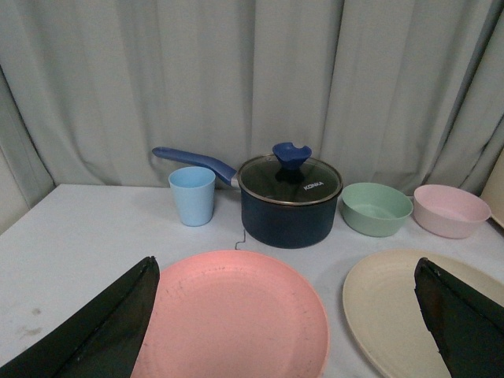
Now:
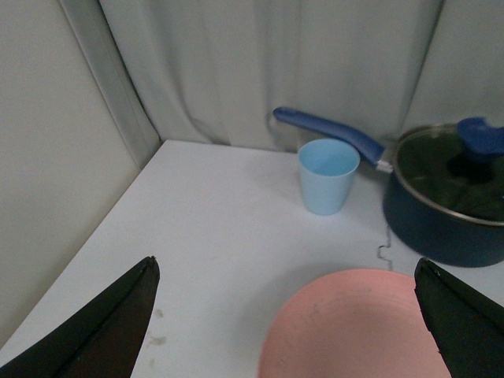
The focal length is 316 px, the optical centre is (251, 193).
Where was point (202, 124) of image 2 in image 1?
[94, 166]
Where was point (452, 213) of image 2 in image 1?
[275, 201]
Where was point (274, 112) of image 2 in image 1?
[153, 150]
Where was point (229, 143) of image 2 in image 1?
[120, 183]
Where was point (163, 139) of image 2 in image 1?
[57, 183]
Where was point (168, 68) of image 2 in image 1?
[62, 117]
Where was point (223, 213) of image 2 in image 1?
[109, 232]
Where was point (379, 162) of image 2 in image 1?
[231, 179]
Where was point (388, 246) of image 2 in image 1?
[243, 241]
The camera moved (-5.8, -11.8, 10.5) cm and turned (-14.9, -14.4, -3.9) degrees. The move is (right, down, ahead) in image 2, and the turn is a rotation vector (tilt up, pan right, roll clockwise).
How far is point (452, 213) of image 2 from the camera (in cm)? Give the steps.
Match in image 1: (275, 201)
Lens distortion: small
Without the rotation = (275, 201) rotated by (14.9, 14.4, 3.9) degrees = (363, 120)
Disparity in y = 120 − 213 = -93 px
Pixels from centre = 120 − 193 = -73 px
Depth = (focal length × move down − pixels from centre × move ahead) ÷ disparity = (316 × (-11.8) − (-73) × 10.5) ÷ (-93) = (-3728.8 − (-766.5)) ÷ (-93) = -2962.3 ÷ (-93) = 31.9 cm
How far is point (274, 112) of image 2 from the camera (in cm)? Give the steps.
Match in image 1: (153, 150)
Lens distortion: small
Without the rotation = (153, 150) rotated by (14.9, 14.4, 3.9) degrees = (238, 61)
Disparity in y = 61 − 112 = -51 px
Pixels from centre = 61 − 193 = -132 px
Depth = (focal length × move down − pixels from centre × move ahead) ÷ disparity = (316 × (-11.8) − (-132) × 10.5) ÷ (-51) = (-3728.8 − (-1386)) ÷ (-51) = -2342.8 ÷ (-51) = 45.9 cm
